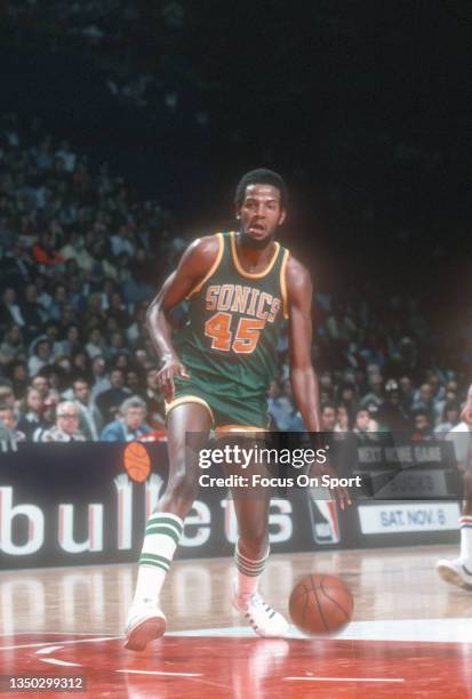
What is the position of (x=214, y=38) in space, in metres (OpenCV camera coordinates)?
(-0.41, -5.86, 21.91)

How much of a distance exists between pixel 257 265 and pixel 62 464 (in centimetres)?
647

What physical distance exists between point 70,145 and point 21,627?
14.8 metres

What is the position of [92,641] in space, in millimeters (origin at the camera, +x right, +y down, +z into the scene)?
(-750, 1521, 6066)

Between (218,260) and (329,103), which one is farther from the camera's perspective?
(329,103)

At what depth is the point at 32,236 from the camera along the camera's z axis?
56.0 feet

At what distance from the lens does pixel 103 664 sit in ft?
17.0

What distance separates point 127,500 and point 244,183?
687cm

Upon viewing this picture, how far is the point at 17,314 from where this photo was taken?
50.5 ft

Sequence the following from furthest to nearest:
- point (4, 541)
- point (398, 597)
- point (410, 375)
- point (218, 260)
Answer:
point (410, 375), point (4, 541), point (398, 597), point (218, 260)

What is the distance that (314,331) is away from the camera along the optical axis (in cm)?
1962

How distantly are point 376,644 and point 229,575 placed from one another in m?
5.00

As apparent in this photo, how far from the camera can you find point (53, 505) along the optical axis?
1185 cm

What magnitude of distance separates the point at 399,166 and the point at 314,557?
1077 centimetres

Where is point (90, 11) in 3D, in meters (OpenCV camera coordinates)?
(-2.68, -6.24, 21.53)

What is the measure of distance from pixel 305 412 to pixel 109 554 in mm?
6531

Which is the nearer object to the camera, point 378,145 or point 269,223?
point 269,223

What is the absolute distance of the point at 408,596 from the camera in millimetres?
8438

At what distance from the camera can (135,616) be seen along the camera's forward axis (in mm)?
5086

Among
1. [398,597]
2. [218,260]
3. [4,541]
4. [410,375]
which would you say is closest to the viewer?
[218,260]

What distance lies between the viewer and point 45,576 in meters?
10.8

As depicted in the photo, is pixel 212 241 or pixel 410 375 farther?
pixel 410 375

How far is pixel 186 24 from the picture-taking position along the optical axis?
22.0 m
